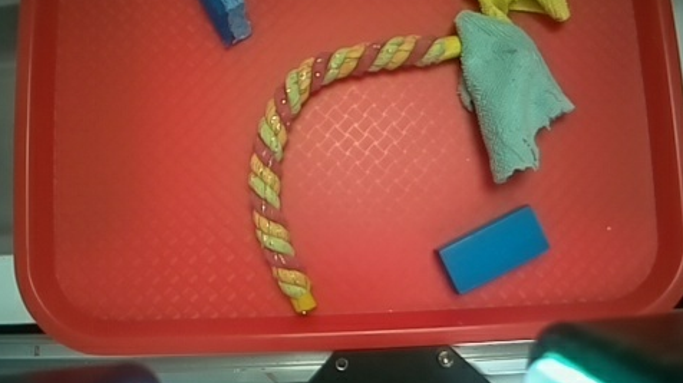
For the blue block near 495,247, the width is 3.0 centimetres.
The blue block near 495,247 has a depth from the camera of 27.3 centimetres.
